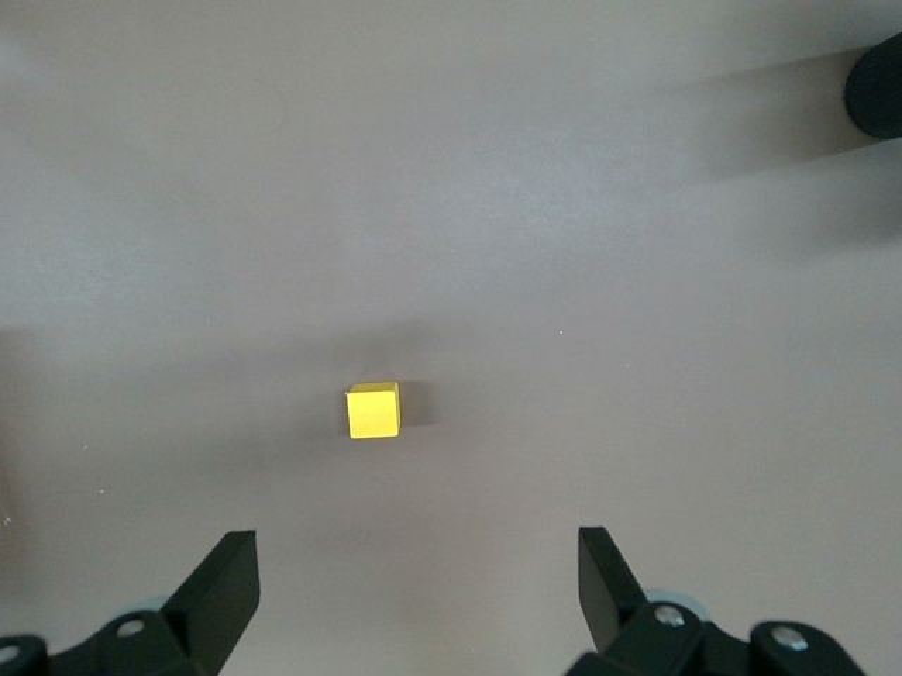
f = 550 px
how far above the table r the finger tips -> 438 mm
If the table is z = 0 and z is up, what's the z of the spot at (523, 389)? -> 0 mm
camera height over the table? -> 591 mm
